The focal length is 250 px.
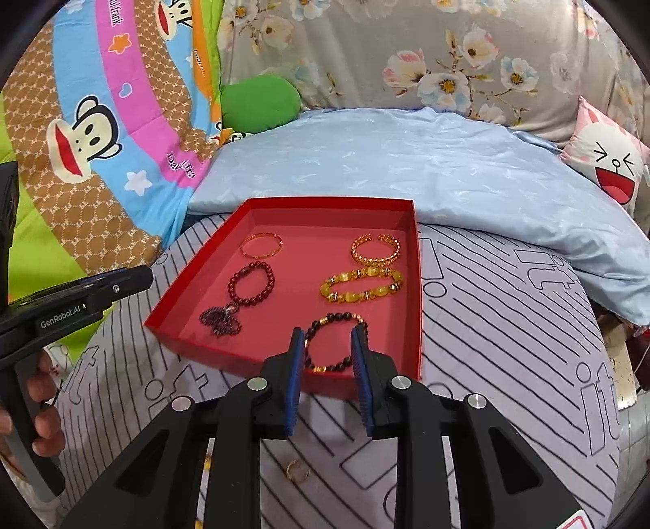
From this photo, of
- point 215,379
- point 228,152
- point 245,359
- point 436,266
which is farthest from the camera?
point 228,152

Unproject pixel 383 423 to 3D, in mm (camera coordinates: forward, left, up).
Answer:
(65, -17, -45)

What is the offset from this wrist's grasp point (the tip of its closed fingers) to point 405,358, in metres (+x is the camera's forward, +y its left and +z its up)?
(0.062, -0.064, -0.033)

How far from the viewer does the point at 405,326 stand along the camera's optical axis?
0.218 meters

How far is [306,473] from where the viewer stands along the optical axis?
13.7 cm

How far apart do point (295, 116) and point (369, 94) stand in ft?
1.053

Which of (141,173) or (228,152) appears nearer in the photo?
(141,173)

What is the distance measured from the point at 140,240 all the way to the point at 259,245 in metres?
0.254

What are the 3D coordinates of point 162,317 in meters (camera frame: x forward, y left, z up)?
(0.214, 0.167, -0.044)

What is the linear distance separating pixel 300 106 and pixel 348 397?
110.7 cm

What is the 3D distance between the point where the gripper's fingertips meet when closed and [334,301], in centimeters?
12.6

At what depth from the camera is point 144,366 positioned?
211mm

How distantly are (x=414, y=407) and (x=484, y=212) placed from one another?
1.090 ft

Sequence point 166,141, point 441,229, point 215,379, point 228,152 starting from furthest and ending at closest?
point 228,152
point 166,141
point 441,229
point 215,379

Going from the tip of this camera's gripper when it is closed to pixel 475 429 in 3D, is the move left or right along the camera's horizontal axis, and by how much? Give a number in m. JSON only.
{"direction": "right", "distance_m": 0.042}

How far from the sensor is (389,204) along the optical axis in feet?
1.013

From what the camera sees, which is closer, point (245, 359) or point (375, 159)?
point (245, 359)

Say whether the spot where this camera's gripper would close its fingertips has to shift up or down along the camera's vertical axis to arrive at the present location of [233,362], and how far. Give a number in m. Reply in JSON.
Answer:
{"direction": "down", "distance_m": 0.031}

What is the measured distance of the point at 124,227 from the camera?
355 millimetres

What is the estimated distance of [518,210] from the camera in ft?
0.981

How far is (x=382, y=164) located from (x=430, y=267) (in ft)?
0.847

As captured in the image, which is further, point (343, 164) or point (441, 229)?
point (343, 164)

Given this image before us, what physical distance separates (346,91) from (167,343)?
1.071 metres

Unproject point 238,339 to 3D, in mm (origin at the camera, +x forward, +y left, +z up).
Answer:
(232, 87, -65)

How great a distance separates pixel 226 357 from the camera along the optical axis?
0.170 meters

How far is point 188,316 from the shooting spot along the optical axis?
25.2 cm

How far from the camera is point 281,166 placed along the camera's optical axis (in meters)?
0.477
